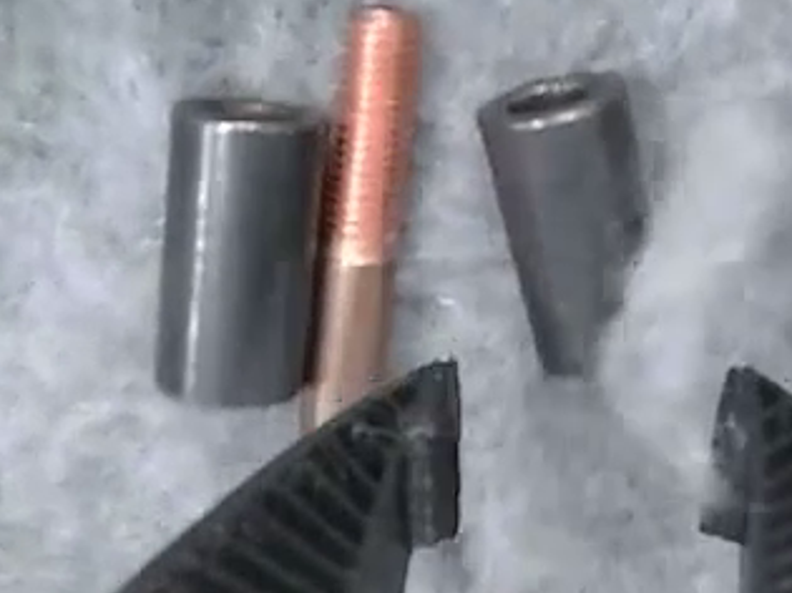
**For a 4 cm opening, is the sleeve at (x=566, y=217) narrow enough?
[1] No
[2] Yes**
2

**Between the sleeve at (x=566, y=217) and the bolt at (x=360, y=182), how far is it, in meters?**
0.026 m

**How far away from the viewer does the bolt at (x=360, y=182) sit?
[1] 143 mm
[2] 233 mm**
1

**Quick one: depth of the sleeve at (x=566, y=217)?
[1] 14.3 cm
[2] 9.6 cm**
1

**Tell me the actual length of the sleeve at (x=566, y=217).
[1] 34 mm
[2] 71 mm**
1

